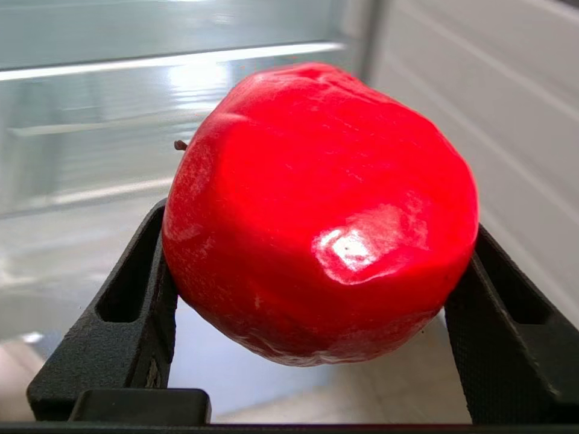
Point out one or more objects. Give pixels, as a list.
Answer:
- apple [319,210]

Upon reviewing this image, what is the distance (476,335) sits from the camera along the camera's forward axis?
0.089 metres

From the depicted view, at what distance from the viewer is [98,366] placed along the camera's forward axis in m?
0.067

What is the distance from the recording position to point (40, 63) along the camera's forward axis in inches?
17.38

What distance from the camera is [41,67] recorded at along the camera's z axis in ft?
1.461
